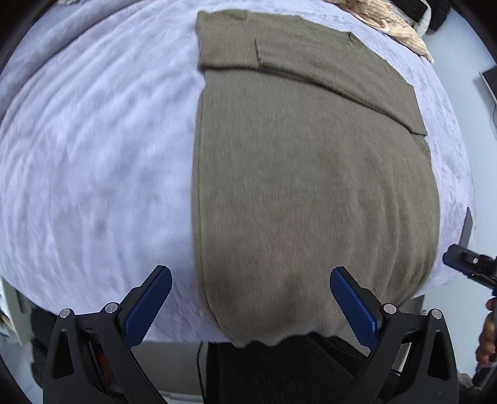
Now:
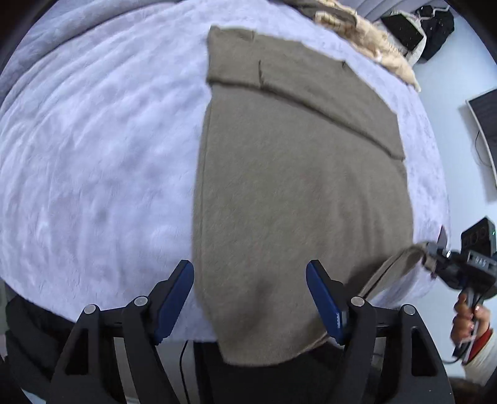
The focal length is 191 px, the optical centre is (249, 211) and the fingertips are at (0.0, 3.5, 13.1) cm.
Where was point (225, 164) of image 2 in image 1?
[224, 156]
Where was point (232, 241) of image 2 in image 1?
[237, 243]
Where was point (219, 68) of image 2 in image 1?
[210, 52]
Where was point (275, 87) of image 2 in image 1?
[275, 65]
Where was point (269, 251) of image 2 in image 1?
[279, 251]
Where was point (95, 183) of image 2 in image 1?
[91, 195]
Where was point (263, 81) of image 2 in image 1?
[261, 59]
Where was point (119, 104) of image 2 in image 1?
[108, 109]
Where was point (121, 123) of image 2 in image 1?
[112, 128]
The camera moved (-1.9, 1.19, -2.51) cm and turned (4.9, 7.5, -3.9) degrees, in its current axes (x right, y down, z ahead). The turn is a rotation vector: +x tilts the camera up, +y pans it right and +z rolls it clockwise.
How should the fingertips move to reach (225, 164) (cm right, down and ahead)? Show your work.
Match in image 1: (224, 156)
Lens distortion: small
Corrected for the turn = (224, 156) rotated by (-4.9, -7.5, 3.9) degrees = (202, 170)
Shift in x = 202 - 225 = -23 px
Pixels from centre = 202 - 249 = -47 px
Depth = (focal length * move right - pixels from centre * move ahead) / shift = (191 * (-1.9) - (-47) * (-2.51)) / (-23) = (-362.9 - 117.97) / (-23) = -480.87 / (-23) = 20.9 cm
Right of the camera: about -2.7 cm
Down from the camera: about -5.3 cm
From the fingertips = (right, down, depth) - fingertips = (-2.7, -5.3, 20.9) - (0.0, 3.5, 13.1) = (-2.7, -8.8, 7.8) cm
Between the fingers? no
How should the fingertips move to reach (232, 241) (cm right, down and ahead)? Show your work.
Match in image 1: (237, 243)
Lens distortion: small
Corrected for the turn = (237, 243) rotated by (-4.9, -7.5, 3.9) degrees = (208, 259)
Shift in x = 208 - 232 = -24 px
Pixels from centre = 208 - 249 = -41 px
Depth = (focal length * move right - pixels from centre * move ahead) / shift = (191 * (-1.9) - (-41) * (-2.51)) / (-24) = (-362.9 - 102.91) / (-24) = -465.81 / (-24) = 19.4 cm
Right of the camera = (x - centre x) * depth / focal length = (232 - 249) * 19.4 / 191 = -1.7 cm
Down from the camera = (y - centre y) * depth / focal length = (241 - 211) * 19.4 / 191 = 3.0 cm
From the fingertips = (right, down, depth) - fingertips = (-1.7, 3.0, 19.4) - (0.0, 3.5, 13.1) = (-1.7, -0.5, 6.3) cm
Between the fingers? no
